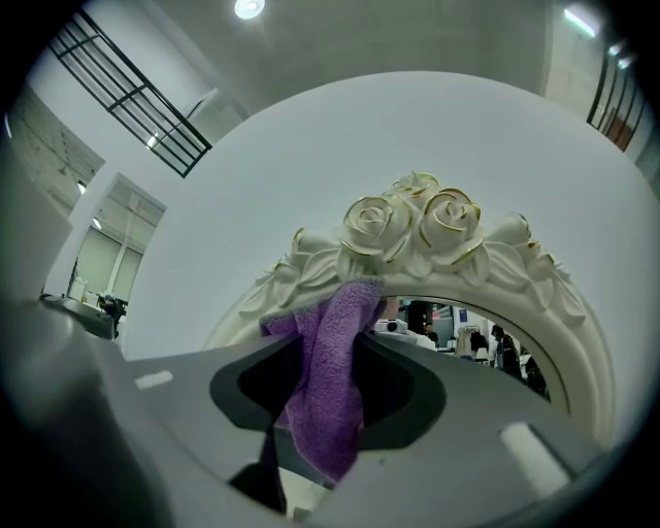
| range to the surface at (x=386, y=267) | 106 mm |
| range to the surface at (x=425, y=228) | 92 mm |
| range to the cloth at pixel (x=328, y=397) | 75 mm |
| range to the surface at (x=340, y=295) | 99 mm |
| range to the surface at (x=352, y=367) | 84 mm |
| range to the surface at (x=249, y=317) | 136 mm |
